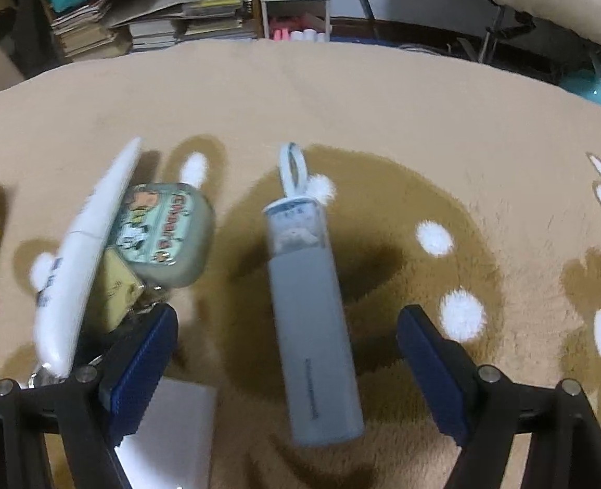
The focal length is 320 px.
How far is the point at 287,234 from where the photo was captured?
0.14 meters

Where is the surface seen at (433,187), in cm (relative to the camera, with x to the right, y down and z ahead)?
(8.1, -3.3, 18.2)

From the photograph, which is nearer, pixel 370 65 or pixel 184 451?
pixel 184 451

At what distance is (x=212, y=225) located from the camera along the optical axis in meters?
0.17

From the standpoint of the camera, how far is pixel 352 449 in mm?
122

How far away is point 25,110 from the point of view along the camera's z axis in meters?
0.24

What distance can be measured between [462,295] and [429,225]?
0.04 m

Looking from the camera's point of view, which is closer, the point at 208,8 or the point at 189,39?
the point at 208,8

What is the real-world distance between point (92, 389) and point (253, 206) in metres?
0.13

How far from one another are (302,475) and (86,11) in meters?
1.12

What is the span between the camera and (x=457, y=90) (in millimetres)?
239

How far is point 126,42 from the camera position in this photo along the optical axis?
30.48 inches

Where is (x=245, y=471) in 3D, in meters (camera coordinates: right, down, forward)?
(-0.024, 0.105, 0.120)

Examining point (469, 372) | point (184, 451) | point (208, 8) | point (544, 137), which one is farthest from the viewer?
point (208, 8)

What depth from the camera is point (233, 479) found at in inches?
4.62

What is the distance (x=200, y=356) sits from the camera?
0.474 ft

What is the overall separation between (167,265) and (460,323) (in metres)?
0.15

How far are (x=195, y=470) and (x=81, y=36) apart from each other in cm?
113.0

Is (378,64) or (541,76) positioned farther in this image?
(541,76)

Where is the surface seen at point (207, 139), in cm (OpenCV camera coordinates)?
(-6.3, -7.1, 20.3)

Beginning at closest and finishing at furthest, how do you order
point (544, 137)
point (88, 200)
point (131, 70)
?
point (88, 200), point (544, 137), point (131, 70)

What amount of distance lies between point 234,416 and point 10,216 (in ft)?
0.73

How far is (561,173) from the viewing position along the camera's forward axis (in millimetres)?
193
